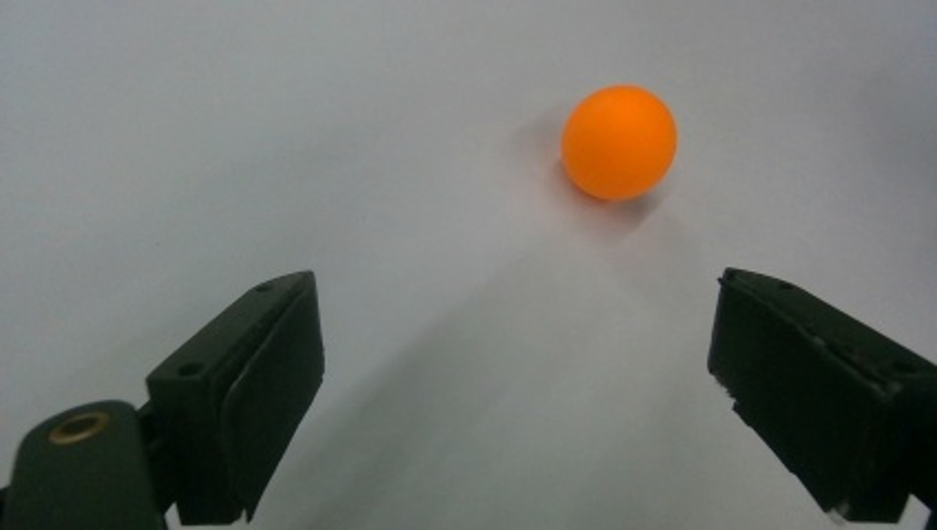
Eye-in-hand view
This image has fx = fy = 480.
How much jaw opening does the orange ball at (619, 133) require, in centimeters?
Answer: 3.7 cm
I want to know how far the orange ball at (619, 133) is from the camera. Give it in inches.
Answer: 6.1 in
